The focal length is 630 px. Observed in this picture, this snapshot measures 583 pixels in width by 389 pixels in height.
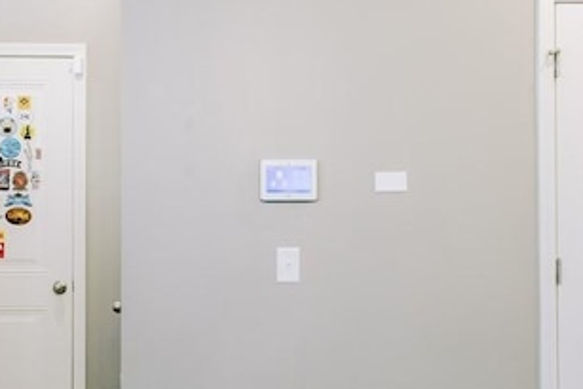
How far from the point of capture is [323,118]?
2.30 m

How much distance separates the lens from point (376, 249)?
7.46 ft

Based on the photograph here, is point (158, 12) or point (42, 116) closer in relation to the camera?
point (158, 12)

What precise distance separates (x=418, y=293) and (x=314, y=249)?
0.41 m

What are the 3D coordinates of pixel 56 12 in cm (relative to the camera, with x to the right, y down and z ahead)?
(-118, -90, 316)

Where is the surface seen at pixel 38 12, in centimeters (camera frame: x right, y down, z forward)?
(-126, -90, 315)

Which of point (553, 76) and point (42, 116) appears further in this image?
point (42, 116)

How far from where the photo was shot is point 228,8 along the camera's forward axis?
7.51 ft

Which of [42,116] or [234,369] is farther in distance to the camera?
[42,116]

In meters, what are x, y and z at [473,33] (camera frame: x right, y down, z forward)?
(0.65, -0.57, 2.36)

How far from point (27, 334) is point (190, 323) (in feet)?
4.25

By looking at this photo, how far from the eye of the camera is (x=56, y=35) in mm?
3151

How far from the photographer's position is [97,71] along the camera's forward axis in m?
3.17

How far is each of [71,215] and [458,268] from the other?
74.5 inches

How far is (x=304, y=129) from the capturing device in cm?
229

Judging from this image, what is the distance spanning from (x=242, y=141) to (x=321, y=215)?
39 centimetres

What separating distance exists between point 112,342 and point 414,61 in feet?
6.42

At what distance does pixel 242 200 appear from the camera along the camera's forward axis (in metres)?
2.25

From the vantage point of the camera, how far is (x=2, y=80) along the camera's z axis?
3.10 m

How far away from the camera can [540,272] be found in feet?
7.57

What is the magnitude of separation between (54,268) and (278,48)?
1635mm
